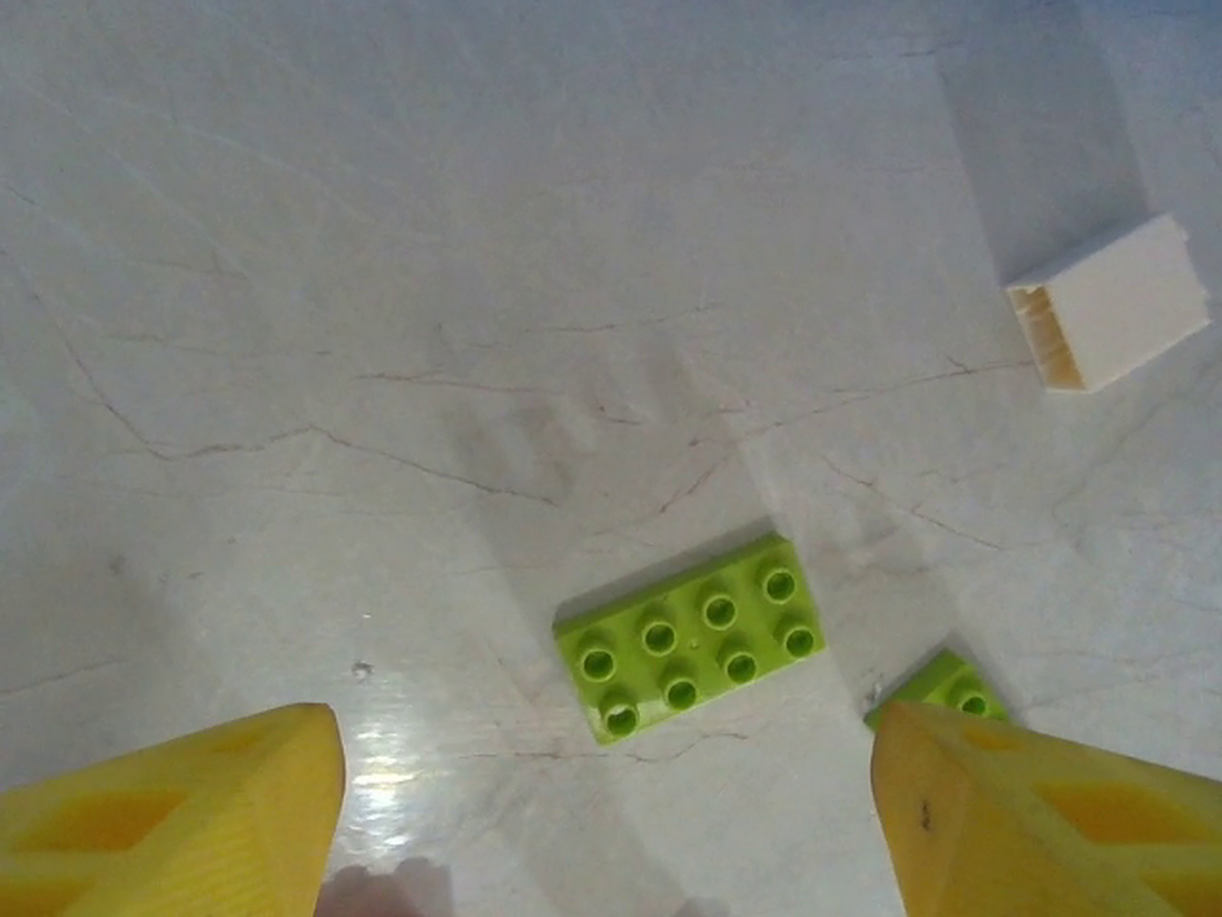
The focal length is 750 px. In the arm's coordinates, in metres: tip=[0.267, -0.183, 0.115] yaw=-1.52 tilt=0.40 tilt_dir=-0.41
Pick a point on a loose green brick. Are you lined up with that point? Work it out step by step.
Loose green brick: at (692, 660)
Where the gripper would land: (532, 564)
Gap right in the picture ≈ 0.039 m
Gap up in the picture ≈ -0.025 m
Picture right, in the arm's axes = (cos(yaw), sin(yaw)) = (cos(-1.52), sin(-1.52)) = (0.051, -0.999)
Picture up, in the arm's axes = (-sin(yaw), cos(yaw)) = (0.999, 0.051)
Move = gap right * picture right + gap up * picture up = 0.039 * (0.051, -0.999) + (-0.025) * (0.999, 0.051) = (-0.023, -0.040) m
Target = tip + move = (0.267, -0.183) + (-0.023, -0.040) = (0.244, -0.223) m
Distance to move = sqrt((-0.023)^2 + (-0.040)^2) = 0.046 m
Lined up (within 0.02 m)? 0.046 >= 0.02, so no
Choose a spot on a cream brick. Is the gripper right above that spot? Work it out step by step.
Cream brick: at (1112, 300)
Where the gripper would land: (532, 564)
Gap right in the picture ≈ 0.142 m
Gap up in the picture ≈ 0.064 m
Picture right, in the arm's axes = (cos(yaw), sin(yaw)) = (cos(-1.52), sin(-1.52)) = (0.051, -0.999)
Picture up, in the arm's axes = (-sin(yaw), cos(yaw)) = (0.999, 0.051)
Move = gap right * picture right + gap up * picture up = 0.142 * (0.051, -0.999) + 0.064 * (0.999, 0.051) = (0.071, -0.139) m
Target = tip + move = (0.267, -0.183) + (0.071, -0.139) = (0.338, -0.322) m
Distance to move = sqrt(0.071^2 + (-0.139)^2) = 0.156 m
Lined up (within 0.02 m)? 0.156 >= 0.02, so no
